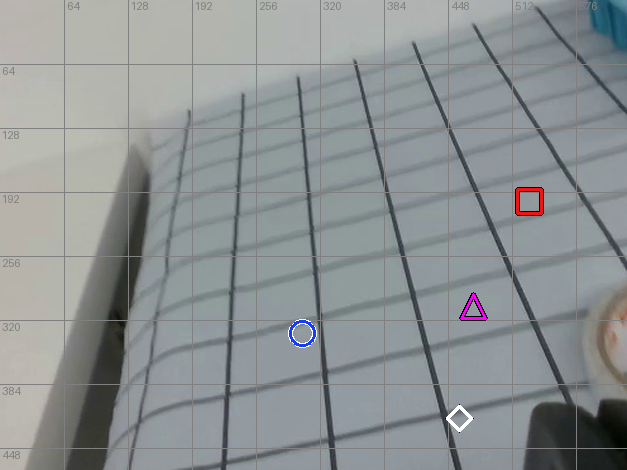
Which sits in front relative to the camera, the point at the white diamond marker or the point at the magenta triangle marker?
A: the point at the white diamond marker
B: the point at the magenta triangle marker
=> A
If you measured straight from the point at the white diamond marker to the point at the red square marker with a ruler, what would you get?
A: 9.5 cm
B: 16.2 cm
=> B
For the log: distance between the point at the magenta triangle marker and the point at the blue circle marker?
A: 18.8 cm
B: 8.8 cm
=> B
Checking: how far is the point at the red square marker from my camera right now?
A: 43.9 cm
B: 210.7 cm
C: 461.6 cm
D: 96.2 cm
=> A
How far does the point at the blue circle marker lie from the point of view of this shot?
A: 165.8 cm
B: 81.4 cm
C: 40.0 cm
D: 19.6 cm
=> C
